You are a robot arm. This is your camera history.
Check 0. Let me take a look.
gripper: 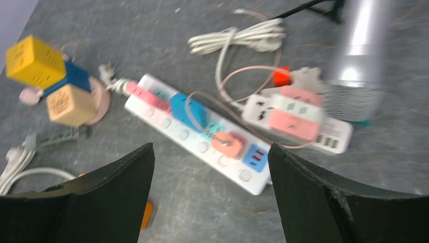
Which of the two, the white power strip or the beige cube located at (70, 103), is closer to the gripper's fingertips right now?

The white power strip.

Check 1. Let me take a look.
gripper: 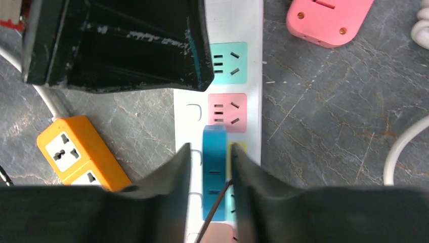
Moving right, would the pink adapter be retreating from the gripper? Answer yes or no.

Yes.

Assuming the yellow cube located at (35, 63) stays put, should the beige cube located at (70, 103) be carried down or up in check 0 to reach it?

Up.

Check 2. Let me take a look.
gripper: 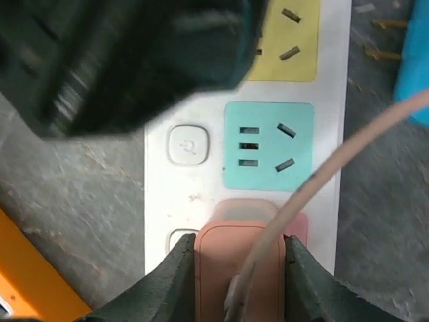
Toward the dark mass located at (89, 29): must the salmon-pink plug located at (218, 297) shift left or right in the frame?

Left.

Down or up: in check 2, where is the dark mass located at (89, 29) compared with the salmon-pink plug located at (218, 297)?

Up.

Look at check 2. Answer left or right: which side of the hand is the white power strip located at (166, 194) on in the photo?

Left.

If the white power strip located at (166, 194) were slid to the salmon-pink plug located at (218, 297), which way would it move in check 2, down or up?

Down.

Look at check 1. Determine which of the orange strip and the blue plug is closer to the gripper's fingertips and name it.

The blue plug.

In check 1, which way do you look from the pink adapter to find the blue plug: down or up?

Down.

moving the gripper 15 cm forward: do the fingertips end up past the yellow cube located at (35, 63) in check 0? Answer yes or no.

No.

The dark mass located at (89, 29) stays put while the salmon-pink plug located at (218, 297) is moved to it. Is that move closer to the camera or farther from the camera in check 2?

Closer.

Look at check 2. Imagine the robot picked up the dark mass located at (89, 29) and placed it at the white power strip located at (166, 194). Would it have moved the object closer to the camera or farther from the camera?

Farther.

